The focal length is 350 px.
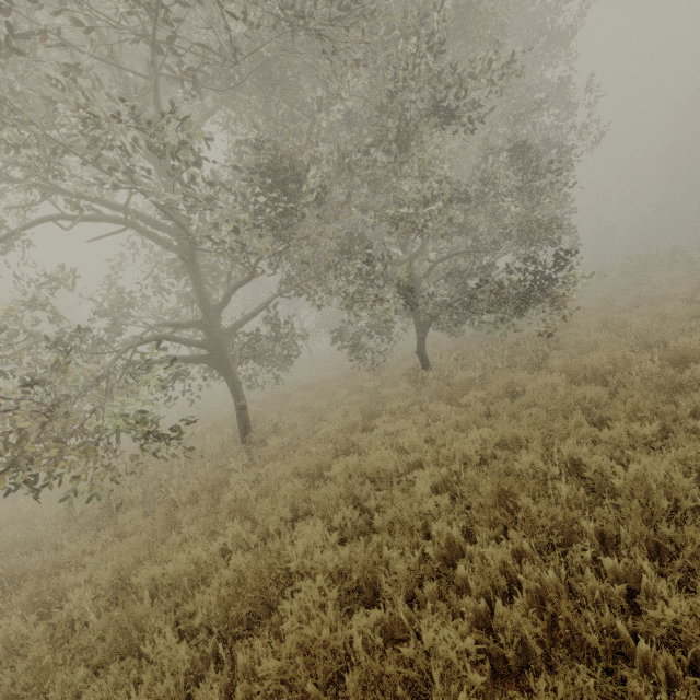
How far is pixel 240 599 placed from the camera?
366 centimetres

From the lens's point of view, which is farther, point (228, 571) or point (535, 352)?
point (535, 352)

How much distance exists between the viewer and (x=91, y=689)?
322 cm

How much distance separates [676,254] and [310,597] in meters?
28.7

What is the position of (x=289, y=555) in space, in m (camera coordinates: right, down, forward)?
(-0.68, 2.29, 3.90)

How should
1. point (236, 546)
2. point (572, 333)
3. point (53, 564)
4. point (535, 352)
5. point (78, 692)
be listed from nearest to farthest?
point (78, 692) → point (236, 546) → point (53, 564) → point (535, 352) → point (572, 333)

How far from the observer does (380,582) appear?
3588 millimetres

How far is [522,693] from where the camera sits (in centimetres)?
249

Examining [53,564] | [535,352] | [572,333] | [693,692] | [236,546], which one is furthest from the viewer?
[572,333]

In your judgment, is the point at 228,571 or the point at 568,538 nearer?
the point at 568,538

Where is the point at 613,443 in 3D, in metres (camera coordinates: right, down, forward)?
(3.47, 1.23, 4.62)

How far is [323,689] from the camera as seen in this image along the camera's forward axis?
2795 mm

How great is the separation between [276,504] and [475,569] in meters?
3.24

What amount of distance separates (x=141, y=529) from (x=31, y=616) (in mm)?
1948

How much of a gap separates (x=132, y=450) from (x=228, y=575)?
11.6 meters

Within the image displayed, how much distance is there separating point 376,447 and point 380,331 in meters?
8.87

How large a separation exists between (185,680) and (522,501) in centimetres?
364

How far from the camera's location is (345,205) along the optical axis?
7.27 m

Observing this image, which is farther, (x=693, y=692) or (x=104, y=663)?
(x=104, y=663)

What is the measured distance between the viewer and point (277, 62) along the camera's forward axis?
307 inches

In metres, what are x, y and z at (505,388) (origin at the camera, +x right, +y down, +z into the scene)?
(3.80, 0.95, 8.53)

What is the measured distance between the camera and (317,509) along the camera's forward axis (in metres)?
5.26

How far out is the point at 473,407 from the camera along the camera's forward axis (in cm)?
723
